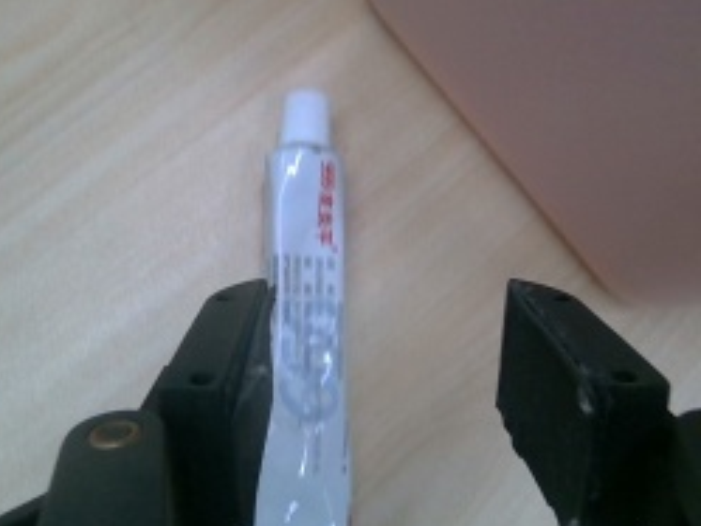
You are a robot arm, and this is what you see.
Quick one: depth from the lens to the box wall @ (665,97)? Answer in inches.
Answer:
Roughly 5.1 inches
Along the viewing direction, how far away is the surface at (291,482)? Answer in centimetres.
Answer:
Roughly 15.4 centimetres
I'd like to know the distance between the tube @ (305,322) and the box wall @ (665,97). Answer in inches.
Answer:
Roughly 3.7 inches
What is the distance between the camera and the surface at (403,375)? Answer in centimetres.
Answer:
Roughly 17.6 centimetres
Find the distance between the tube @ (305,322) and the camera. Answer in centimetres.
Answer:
Roughly 15.7 centimetres
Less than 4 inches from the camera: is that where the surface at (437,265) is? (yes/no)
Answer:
No
